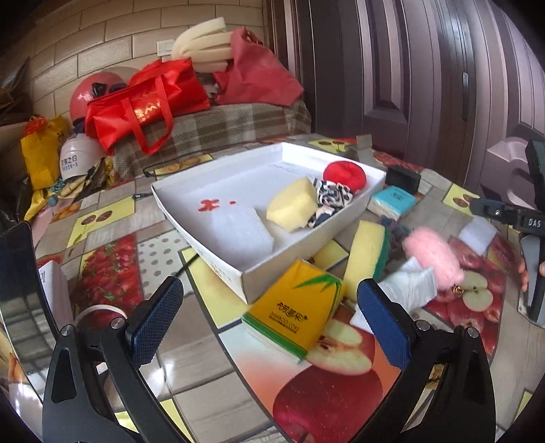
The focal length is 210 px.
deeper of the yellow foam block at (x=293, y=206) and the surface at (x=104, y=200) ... The surface at (x=104, y=200)
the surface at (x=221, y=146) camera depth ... 64.5 cm
